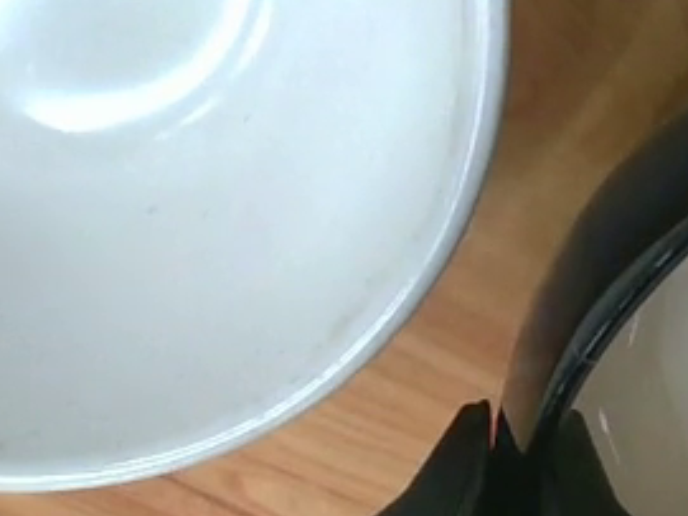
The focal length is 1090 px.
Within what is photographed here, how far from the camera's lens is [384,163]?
0.431ft

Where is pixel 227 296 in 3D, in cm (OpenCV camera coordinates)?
(-1.4, 0.5, 14.6)

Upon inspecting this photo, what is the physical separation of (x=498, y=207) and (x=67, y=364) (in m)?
0.073

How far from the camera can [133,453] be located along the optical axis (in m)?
0.142

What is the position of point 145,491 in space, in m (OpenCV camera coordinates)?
(-0.036, 0.044, 0.216)

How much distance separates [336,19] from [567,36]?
45mm

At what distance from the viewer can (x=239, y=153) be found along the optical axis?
0.155m

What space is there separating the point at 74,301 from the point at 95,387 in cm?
1.4

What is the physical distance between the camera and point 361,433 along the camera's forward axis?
0.206m

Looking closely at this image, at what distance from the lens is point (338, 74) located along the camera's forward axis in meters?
0.140

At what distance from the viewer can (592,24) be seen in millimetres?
168

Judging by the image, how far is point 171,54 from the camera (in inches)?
6.35

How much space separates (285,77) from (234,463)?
0.287ft

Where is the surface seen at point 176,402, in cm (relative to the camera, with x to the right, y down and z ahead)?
(-2.0, 1.8, 14.3)

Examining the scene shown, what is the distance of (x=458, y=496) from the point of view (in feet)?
0.356

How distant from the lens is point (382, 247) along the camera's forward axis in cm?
13.0
